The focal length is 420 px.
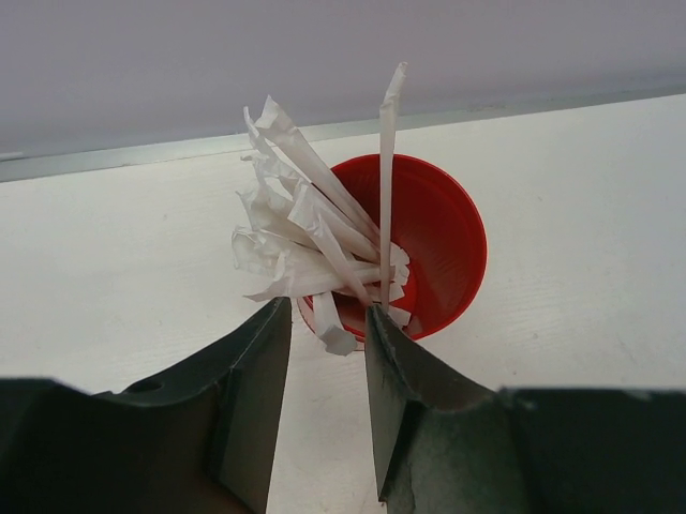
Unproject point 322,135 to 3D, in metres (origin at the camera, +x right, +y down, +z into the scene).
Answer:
(-0.019, -0.126, 0.421)

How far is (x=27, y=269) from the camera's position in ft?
1.17

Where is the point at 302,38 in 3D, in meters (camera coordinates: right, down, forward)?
(-0.029, -0.170, 0.317)

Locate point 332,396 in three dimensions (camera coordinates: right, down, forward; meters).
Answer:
(-0.007, 0.112, 0.350)

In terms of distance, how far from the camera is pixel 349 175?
24.5 cm

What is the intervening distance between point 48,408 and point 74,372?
37.0 centimetres

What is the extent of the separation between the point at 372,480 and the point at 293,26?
35.4 cm

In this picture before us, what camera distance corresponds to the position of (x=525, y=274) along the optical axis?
388 mm

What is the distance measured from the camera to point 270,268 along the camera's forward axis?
16.5 centimetres

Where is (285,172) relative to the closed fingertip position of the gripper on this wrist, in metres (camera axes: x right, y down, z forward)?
(-0.016, -0.052, 0.015)

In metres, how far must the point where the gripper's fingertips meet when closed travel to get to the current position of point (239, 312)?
0.23

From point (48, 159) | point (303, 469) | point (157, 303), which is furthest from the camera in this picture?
point (48, 159)

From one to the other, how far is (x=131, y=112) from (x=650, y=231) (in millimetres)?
496

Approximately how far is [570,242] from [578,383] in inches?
5.13

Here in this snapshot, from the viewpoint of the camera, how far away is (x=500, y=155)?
41.6 cm

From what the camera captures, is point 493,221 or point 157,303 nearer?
point 157,303

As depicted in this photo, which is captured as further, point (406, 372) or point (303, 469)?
point (303, 469)

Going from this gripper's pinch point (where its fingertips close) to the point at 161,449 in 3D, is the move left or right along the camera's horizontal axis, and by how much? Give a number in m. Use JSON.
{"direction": "left", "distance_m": 0.017}

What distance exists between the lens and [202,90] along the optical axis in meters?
0.35

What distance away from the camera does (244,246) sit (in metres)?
0.16

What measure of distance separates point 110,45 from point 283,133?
201mm

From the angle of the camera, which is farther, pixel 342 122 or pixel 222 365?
pixel 342 122

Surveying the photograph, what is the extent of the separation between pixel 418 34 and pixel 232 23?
0.14 m

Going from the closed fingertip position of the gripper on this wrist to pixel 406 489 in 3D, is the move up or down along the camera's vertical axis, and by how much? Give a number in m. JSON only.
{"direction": "down", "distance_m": 0.020}

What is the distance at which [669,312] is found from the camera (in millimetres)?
390

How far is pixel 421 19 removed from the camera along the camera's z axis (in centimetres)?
31.8

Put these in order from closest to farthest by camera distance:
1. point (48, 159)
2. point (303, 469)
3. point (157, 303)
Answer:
point (303, 469)
point (157, 303)
point (48, 159)
